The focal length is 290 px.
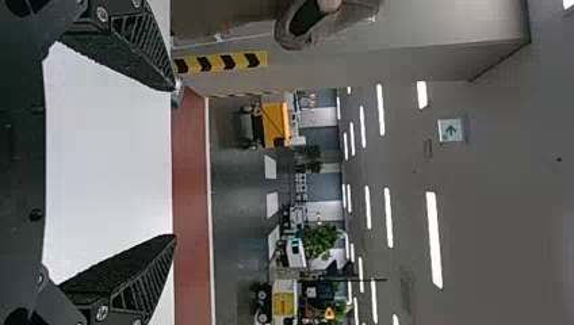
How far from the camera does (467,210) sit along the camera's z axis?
3.08 metres

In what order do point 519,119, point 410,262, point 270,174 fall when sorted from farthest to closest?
point 270,174 > point 410,262 > point 519,119

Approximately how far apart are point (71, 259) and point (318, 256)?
8466 mm

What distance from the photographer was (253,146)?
16.480 feet

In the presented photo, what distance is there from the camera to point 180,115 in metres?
2.59

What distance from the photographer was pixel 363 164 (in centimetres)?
845.5

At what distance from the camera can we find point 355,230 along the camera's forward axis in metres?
8.61

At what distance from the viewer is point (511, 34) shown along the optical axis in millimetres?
2082

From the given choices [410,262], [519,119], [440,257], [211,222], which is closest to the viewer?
[519,119]

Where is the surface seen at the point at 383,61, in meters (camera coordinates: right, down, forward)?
(0.745, -0.804, 2.365)

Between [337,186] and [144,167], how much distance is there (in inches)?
339.13

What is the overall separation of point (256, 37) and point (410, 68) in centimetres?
134.1

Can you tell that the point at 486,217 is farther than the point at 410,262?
No

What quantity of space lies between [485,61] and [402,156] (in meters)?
2.97

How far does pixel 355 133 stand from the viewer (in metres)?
8.58

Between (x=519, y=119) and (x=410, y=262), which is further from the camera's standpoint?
(x=410, y=262)

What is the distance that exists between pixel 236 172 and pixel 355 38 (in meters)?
2.76

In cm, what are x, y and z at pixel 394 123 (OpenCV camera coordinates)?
(200.3, -72.5, 570.1)

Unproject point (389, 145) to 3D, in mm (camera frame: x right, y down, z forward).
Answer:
(2050, -329, 6161)

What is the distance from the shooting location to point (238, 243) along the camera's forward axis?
14.031 ft

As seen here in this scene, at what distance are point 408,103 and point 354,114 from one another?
3.80 meters

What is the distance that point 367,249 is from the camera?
8504 mm
